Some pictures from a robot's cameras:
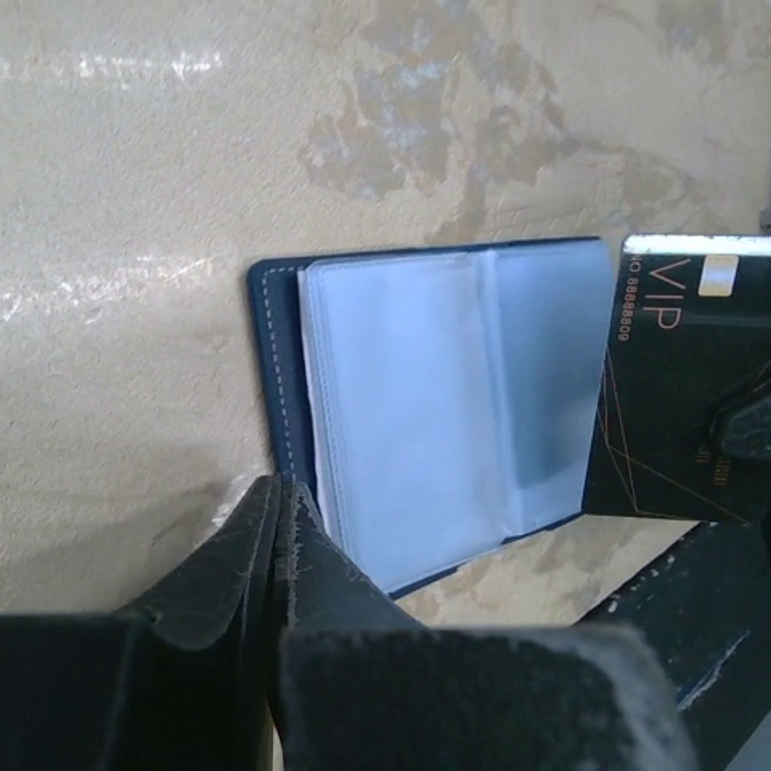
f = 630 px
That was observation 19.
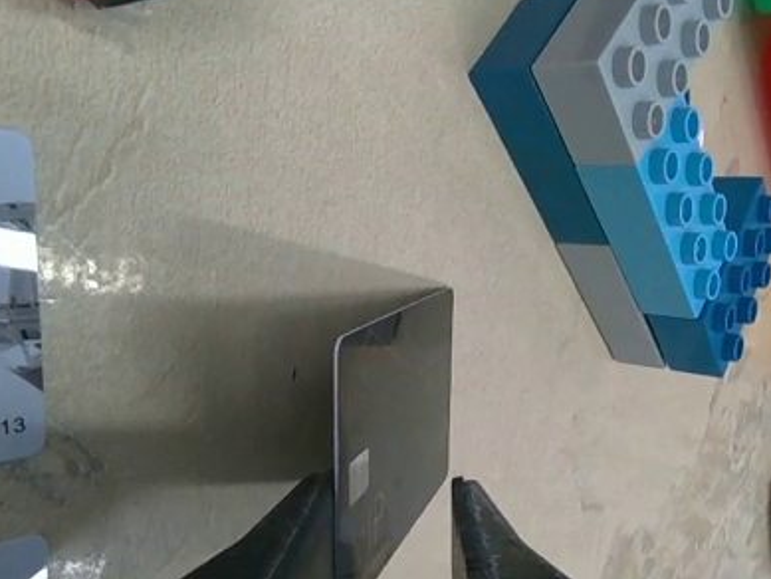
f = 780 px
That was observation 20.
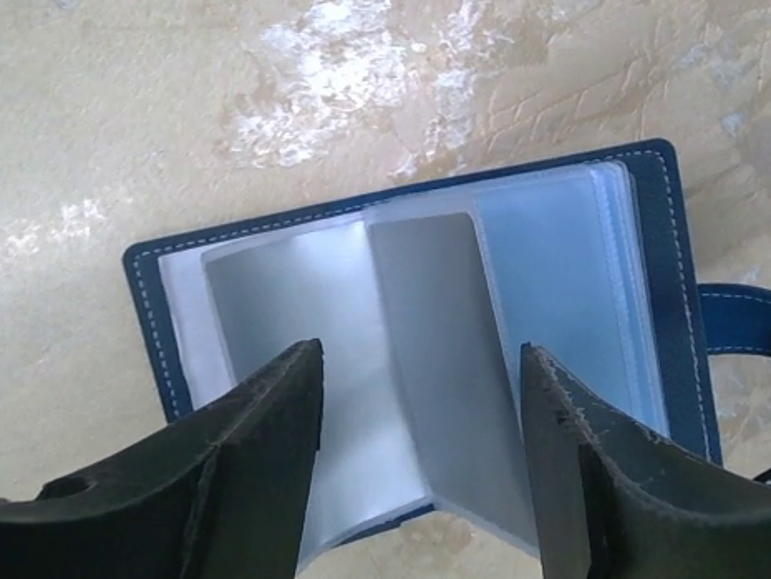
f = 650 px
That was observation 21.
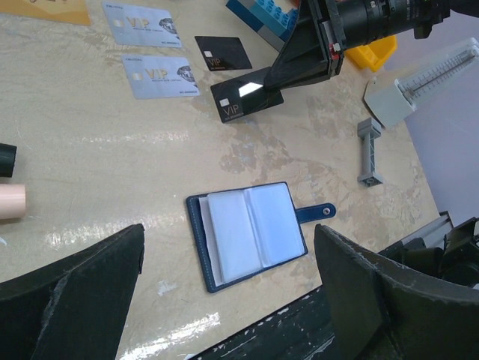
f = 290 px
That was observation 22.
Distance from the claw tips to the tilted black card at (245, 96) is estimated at 0.268 meters.
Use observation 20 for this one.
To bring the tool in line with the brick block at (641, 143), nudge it right.
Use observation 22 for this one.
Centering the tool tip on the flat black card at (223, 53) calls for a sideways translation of 0.019 meters to the left.
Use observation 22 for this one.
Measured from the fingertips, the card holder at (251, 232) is 0.196 meters away.
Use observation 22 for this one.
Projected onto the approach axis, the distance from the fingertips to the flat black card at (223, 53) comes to 0.332 meters.
